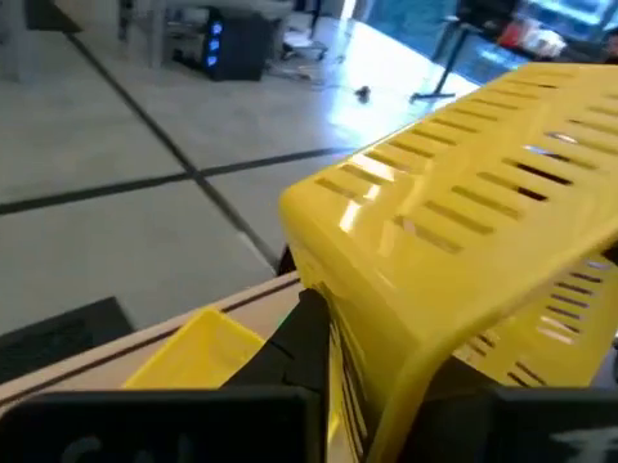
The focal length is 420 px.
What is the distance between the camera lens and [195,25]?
3.327 metres

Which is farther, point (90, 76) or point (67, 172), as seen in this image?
point (90, 76)

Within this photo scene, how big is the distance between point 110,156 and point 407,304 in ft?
8.017

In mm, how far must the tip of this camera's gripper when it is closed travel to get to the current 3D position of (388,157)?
42

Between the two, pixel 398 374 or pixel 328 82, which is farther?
pixel 328 82

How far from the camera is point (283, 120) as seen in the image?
3.227 m

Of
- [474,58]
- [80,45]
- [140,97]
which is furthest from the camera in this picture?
[474,58]

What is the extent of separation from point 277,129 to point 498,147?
10.080 ft

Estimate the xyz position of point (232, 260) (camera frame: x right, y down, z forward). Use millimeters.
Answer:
(-347, 130, 1871)

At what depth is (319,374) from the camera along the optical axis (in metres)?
0.063

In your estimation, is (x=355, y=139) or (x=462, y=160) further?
(x=355, y=139)

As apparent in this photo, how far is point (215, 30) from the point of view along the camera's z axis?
3.193 meters

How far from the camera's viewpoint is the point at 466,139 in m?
0.111

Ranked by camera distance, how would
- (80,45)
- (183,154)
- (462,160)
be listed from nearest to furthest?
(462,160)
(183,154)
(80,45)

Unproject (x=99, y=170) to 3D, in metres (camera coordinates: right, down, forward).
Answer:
(-1.069, -0.313, 2.088)

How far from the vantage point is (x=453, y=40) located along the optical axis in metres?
4.110

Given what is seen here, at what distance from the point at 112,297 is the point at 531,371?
1.522m

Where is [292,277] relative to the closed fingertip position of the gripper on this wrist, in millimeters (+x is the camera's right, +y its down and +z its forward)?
(-28, 40, 444)

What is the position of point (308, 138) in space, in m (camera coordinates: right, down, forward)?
(-0.008, -0.690, 3.094)

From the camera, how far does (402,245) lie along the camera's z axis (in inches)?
3.24

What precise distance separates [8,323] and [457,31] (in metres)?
4.258

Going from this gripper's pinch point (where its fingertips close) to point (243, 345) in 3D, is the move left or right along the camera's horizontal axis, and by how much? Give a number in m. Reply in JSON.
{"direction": "left", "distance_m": 0.064}

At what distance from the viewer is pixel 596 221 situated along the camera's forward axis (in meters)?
0.076

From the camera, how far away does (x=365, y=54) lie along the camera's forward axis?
4889 mm

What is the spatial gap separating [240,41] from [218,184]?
5.499 ft

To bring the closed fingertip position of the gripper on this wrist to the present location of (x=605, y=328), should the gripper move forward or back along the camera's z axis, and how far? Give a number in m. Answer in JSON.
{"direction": "forward", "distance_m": 0.038}

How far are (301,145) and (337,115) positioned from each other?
85.1 centimetres
